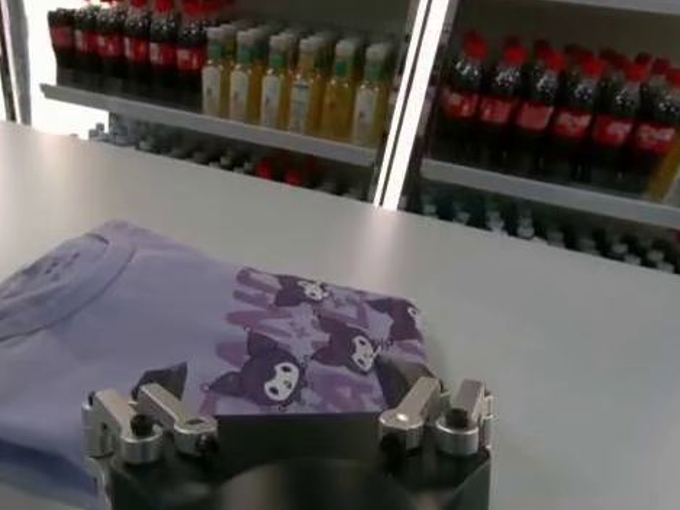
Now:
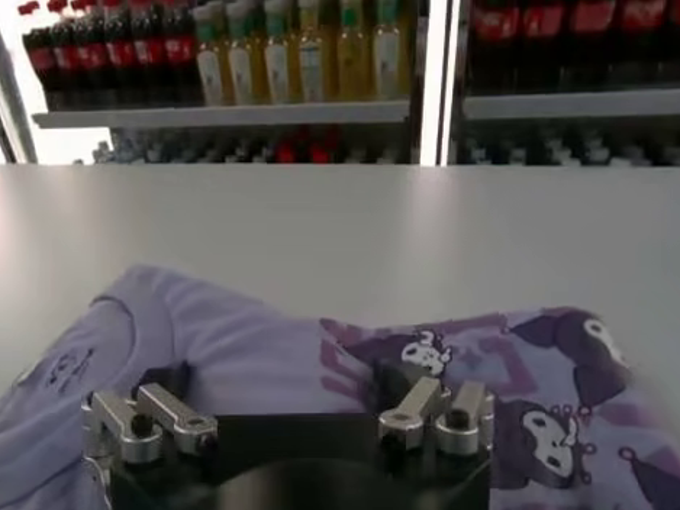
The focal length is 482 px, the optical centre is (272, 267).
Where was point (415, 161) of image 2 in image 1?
[373, 202]
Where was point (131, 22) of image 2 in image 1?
[150, 25]
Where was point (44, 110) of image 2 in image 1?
[52, 82]
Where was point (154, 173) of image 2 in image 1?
[145, 160]
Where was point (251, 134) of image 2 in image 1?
[237, 147]
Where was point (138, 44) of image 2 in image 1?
[152, 45]
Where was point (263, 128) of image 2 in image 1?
[248, 144]
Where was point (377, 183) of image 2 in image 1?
[316, 206]
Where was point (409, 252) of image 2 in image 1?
[320, 258]
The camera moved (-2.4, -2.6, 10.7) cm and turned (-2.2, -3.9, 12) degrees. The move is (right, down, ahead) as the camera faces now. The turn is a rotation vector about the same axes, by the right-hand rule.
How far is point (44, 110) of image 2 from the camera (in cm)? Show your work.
Same point in image 1: (52, 82)
Lens distortion: small
Corrected for the turn = (52, 82) rotated by (2.2, 3.9, -12) degrees = (53, 113)
Disparity in x = 53 - 44 = 9 px, too small to triangulate
Depth by eye ~ 118.5 cm
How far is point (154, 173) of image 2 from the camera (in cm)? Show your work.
Same point in image 1: (145, 160)
Lens distortion: small
Corrected for the turn = (145, 160) rotated by (2.2, 3.9, -12) degrees = (157, 168)
Disparity in y = 168 - 173 = -5 px, too small to triangulate
Depth by eye ~ 50.7 cm
